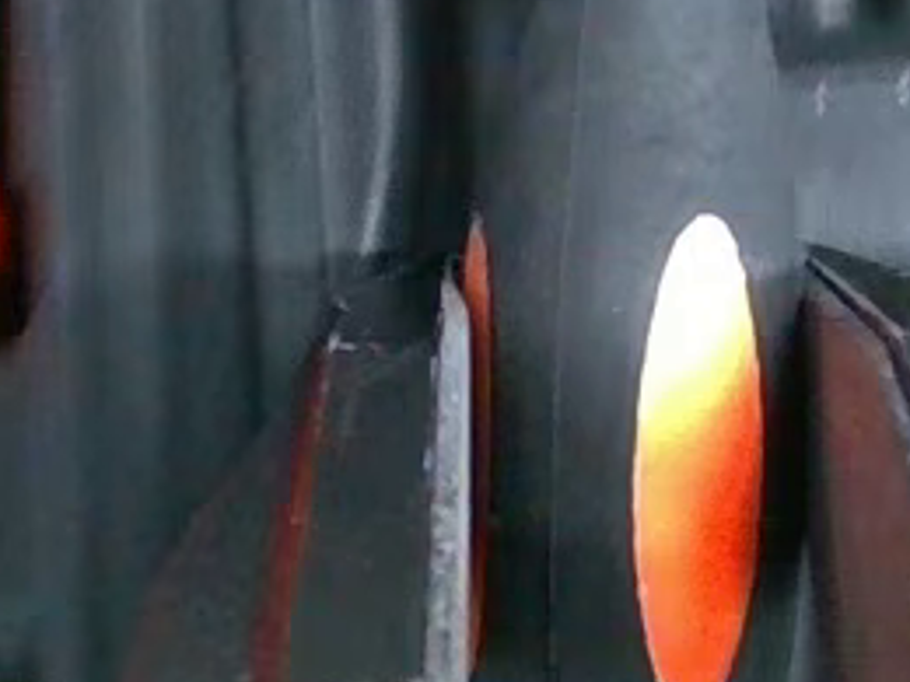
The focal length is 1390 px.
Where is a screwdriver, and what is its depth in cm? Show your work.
Pixel: (635, 260)
Edge pixels: (481, 141), (778, 141)
Size in pixels = 778 − 481 = 297 px
True size ≈ 1.8 cm
Distance from the camera = focal length × true size / size in pixels = 1390 × 1.8 / 297 = 8.4 cm
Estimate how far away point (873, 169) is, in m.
0.104
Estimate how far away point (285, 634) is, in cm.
6.1
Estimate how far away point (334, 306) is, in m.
0.094
